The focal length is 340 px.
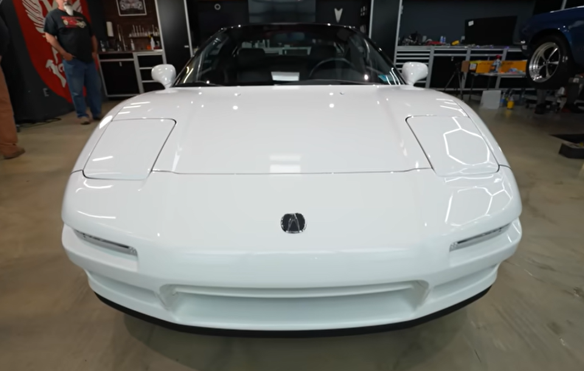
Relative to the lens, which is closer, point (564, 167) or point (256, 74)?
point (256, 74)

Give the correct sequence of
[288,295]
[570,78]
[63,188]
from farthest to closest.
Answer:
[570,78] → [63,188] → [288,295]

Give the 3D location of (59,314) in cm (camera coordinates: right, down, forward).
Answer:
(-92, 51, 137)

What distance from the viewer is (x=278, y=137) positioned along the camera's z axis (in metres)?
1.15

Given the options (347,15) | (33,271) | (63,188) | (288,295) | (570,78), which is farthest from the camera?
(347,15)

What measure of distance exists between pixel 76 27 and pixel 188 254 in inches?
196

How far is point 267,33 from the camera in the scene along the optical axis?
2.07 meters

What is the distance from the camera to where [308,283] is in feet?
2.72

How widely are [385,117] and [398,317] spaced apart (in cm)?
70

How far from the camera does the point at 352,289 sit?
868 millimetres

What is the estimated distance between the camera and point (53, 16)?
433 centimetres

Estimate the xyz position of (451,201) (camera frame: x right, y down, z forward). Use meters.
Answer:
(0.43, 0.04, 0.94)

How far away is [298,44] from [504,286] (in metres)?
1.70

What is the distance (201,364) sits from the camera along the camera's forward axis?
44.1 inches

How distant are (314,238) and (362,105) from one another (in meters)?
0.74

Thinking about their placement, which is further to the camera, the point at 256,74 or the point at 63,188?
the point at 63,188

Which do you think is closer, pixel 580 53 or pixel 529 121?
pixel 580 53

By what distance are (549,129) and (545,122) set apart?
0.51 m

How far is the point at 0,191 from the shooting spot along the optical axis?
260 cm

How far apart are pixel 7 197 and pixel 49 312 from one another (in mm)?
1630

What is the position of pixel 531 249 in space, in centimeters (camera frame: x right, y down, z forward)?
(124, 33, 179)

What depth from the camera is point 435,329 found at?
1255 mm

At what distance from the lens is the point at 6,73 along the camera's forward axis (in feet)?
15.3
